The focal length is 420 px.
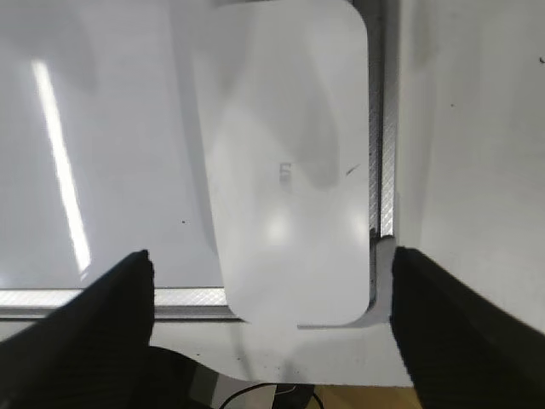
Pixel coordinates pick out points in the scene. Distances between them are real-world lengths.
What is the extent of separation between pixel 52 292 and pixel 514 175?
0.243 m

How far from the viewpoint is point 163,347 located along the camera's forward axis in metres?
0.249

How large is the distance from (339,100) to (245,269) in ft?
0.266

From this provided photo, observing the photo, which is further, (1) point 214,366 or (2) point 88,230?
(1) point 214,366

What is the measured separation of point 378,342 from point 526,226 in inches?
3.82

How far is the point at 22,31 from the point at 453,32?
7.23 inches

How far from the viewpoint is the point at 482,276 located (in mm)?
214

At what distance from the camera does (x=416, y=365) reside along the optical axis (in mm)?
104

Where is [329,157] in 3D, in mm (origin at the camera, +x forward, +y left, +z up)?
(157, -21, 12)

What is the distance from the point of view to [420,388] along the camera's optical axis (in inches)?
4.06

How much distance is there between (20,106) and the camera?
19.5 centimetres

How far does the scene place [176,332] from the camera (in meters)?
0.244

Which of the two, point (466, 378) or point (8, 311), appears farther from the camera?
point (8, 311)

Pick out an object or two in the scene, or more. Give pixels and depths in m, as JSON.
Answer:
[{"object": "glossy white oblong eraser", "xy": [285, 163], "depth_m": 0.160}]

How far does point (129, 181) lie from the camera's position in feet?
0.668

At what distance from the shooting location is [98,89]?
0.189 metres

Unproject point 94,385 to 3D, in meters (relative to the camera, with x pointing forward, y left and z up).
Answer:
(0.085, 0.036, -0.040)

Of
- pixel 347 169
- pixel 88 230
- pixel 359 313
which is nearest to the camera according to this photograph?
pixel 347 169
